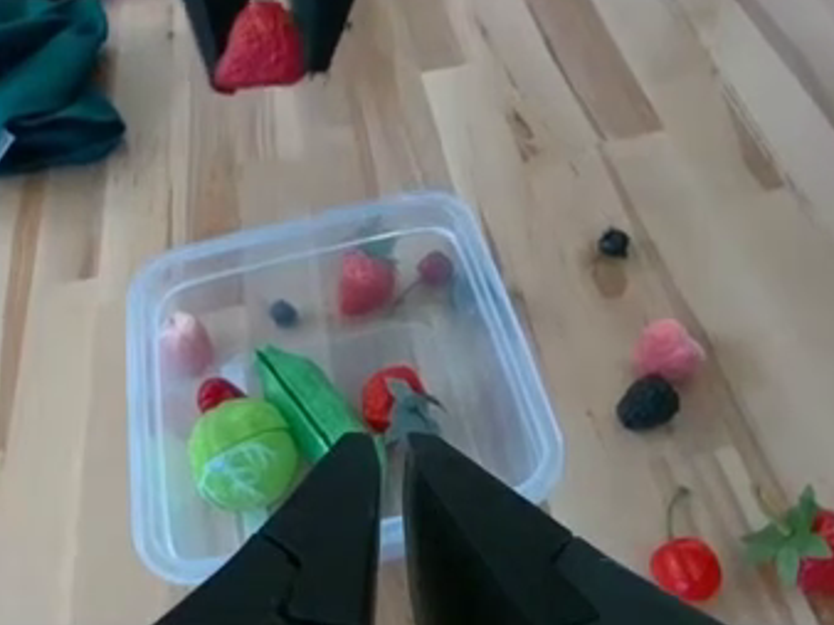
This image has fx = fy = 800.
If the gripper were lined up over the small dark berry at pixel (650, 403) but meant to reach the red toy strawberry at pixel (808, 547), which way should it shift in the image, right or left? right
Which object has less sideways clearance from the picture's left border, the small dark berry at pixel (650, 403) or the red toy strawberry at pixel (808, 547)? the small dark berry
